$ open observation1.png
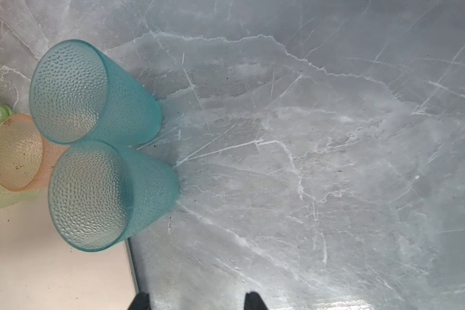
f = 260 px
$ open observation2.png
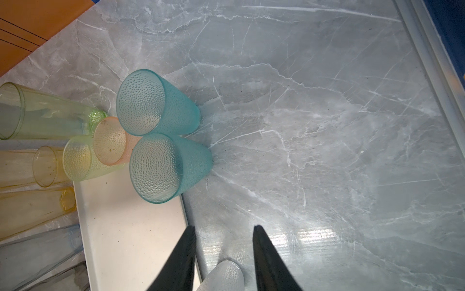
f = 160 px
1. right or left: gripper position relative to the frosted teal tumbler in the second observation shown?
right
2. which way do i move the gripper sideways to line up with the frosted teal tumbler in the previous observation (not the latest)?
left
